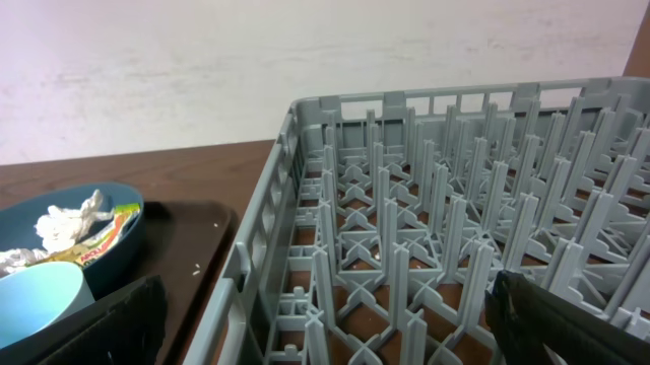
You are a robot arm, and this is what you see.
the blue cup located at (x=35, y=295) lateral side vs the fingertips ... Left.
end effector tip to the plate located at (x=117, y=254) distance ... 29 centimeters.
the blue cup located at (x=35, y=295) approach depth from the gripper tips ... 11 centimeters.
